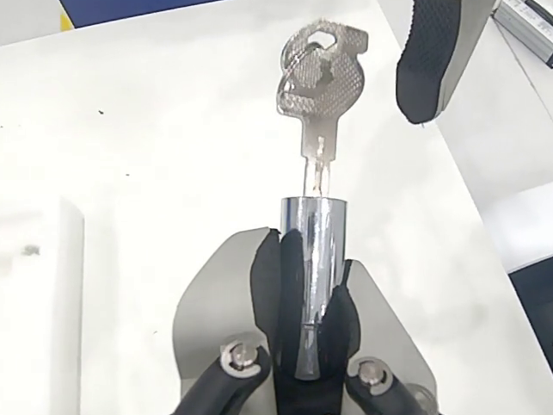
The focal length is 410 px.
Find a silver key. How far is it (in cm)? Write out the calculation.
Location: (323, 77)
Edge pixels: (277, 103), (346, 111)
Apparent span = √((346 − 277)² + (111 − 103)²) = 69 px
Actual span ≈ 2.0 cm
Depth = focal length × actual span ÷ apparent span = 410 × 2.0 ÷ 69 = 11.9 cm
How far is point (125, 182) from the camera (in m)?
0.425
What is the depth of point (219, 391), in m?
0.080
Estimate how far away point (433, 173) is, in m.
0.432
